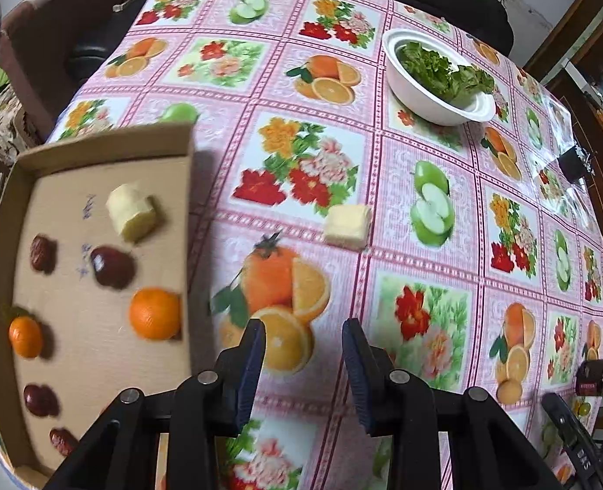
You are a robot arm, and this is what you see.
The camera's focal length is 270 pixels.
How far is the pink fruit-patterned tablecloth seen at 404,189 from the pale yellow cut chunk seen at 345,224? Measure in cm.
Roughly 8.5 cm.
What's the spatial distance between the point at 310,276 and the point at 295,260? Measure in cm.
Roughly 1.5 cm.
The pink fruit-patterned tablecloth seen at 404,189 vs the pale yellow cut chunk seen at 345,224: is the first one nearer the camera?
No.
